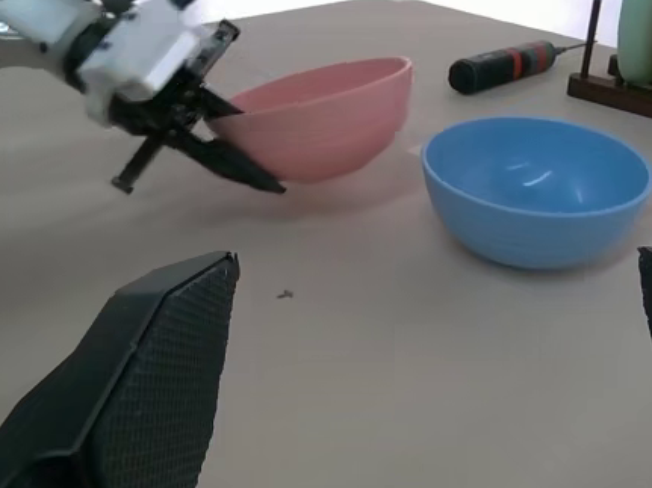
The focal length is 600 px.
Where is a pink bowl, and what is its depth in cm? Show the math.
Location: (315, 124)
Opposite edges: (238, 145), (408, 102)
Size in pixels = √((408 - 238)² + (145 - 102)²) = 175 px
Physical size ≈ 10.8 cm
Distance = focal length × physical size / size in pixels = 600 × 10.8 / 175 = 37.0 cm
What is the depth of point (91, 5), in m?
0.334
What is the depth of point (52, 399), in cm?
6.1
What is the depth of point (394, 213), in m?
0.388
